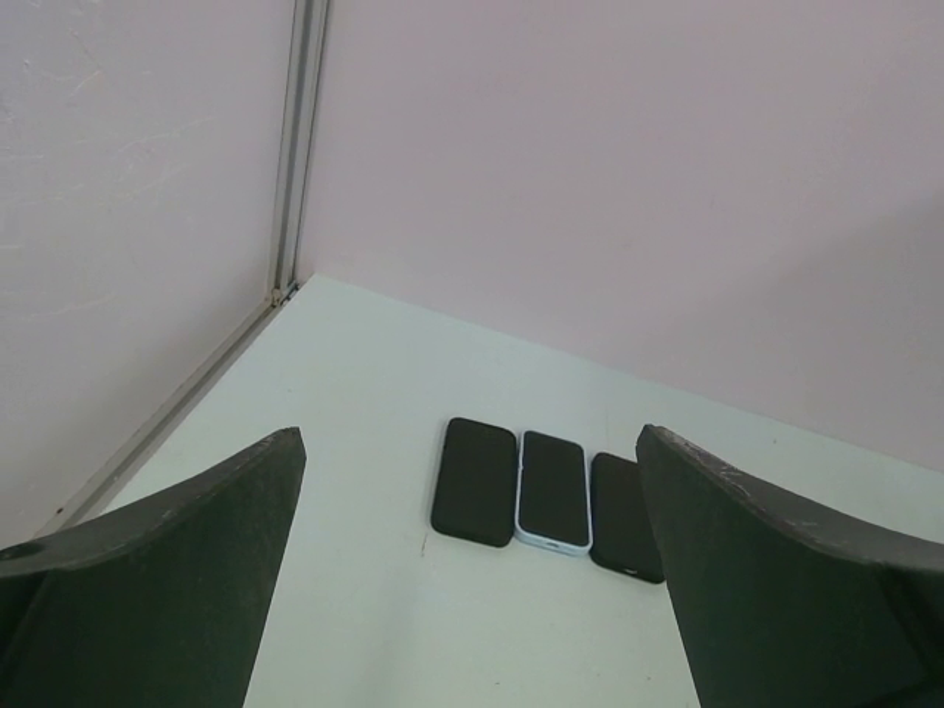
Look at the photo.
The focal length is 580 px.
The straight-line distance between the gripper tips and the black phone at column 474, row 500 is 0.398 metres.
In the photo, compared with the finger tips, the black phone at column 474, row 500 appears lower.
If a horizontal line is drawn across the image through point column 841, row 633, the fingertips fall above it.
